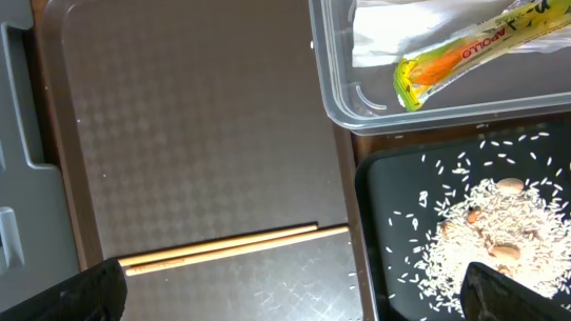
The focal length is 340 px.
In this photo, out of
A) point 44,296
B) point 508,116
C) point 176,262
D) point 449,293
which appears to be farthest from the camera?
point 176,262

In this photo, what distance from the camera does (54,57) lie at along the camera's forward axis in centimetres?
36.4

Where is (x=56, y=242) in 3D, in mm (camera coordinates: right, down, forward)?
(-241, 86, 357)

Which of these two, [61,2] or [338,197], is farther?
[61,2]

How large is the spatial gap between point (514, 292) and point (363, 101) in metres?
0.23

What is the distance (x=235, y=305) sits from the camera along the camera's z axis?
0.33 m

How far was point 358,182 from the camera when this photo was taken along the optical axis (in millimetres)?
295

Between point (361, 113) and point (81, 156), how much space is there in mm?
295

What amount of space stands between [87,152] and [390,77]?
313 mm

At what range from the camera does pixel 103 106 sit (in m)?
0.36

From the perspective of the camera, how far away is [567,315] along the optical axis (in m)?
0.07

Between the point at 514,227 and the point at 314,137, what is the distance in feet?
0.58

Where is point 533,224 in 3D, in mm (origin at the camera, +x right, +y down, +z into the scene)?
(195, 50, 263)

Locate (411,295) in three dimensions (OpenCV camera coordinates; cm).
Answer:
(10.9, 11.6, 29.0)

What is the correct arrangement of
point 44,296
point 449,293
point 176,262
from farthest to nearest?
point 176,262
point 449,293
point 44,296

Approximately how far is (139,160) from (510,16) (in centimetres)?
34.1

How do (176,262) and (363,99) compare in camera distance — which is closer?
(363,99)

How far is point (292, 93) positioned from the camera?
0.31m

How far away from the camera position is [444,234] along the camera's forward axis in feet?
0.92

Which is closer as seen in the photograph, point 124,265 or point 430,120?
point 430,120

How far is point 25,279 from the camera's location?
0.32m

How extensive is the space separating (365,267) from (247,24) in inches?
9.51

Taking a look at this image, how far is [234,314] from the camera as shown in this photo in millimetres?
334
